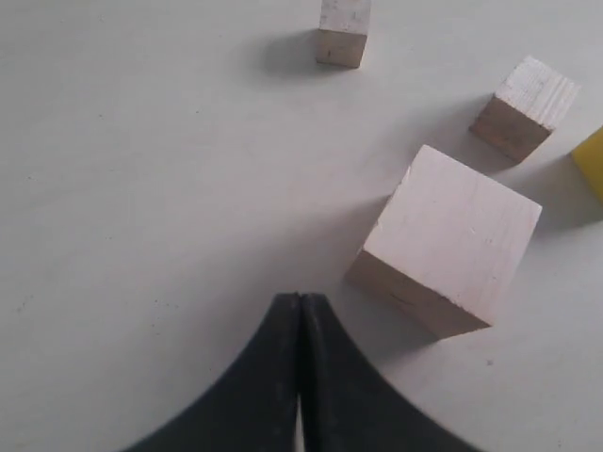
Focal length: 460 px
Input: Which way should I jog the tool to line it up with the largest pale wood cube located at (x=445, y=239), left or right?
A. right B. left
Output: A
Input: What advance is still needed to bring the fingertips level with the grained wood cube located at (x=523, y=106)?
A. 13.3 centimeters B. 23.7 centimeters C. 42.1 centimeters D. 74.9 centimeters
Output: B
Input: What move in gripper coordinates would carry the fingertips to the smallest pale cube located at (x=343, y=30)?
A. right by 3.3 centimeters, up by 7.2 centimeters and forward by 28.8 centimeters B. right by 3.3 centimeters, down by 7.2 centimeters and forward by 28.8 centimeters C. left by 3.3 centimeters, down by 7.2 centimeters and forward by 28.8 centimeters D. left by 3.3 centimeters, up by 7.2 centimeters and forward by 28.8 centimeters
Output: A
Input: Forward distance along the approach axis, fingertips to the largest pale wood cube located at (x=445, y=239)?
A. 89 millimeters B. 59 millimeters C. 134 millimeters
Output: C
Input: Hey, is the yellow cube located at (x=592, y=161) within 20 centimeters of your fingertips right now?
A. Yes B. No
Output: B
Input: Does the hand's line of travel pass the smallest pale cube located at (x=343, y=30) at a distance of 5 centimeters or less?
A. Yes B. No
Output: B
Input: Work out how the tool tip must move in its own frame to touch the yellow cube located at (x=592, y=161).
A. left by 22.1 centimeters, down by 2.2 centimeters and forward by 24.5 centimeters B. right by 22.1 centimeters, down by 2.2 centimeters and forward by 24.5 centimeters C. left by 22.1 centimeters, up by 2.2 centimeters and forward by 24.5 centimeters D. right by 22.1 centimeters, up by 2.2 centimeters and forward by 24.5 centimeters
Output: B
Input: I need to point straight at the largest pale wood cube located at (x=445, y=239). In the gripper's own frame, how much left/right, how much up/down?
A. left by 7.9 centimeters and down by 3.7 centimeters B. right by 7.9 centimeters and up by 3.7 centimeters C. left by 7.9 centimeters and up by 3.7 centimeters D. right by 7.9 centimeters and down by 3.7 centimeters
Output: D
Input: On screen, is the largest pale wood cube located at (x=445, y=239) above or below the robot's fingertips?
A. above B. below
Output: A
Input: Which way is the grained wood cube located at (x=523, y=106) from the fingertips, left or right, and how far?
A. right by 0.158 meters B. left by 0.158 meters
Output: A
